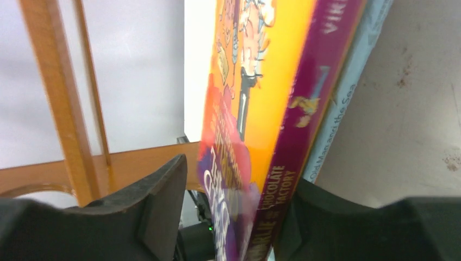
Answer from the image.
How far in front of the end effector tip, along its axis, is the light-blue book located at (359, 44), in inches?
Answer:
0.3 inches.
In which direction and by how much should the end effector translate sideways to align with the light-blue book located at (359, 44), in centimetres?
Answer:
5.7 centimetres right.
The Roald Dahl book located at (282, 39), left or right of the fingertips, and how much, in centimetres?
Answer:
1.9 centimetres right.
